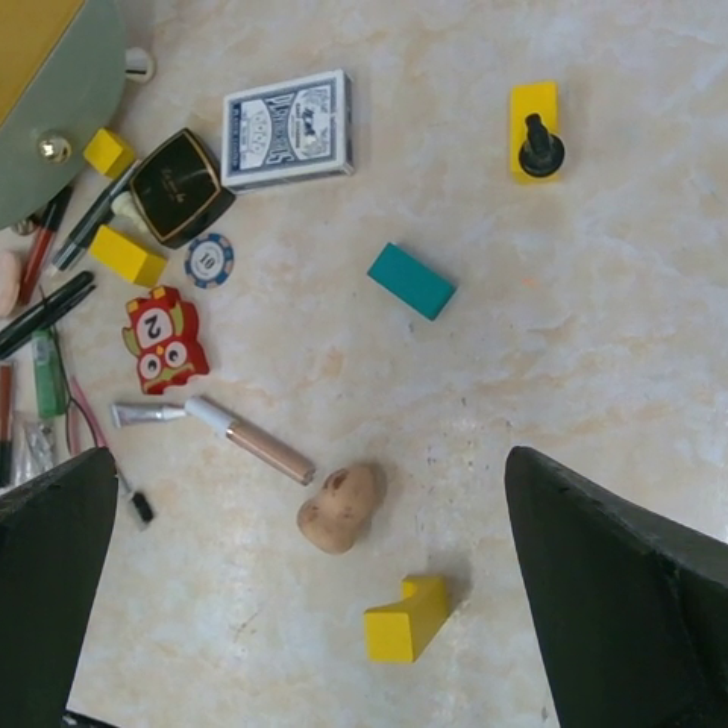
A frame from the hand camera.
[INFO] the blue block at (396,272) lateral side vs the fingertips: right
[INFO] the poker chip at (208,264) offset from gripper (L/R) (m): left 0.081
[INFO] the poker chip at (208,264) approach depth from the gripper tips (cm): 27.9
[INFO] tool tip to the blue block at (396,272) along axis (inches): 8.9
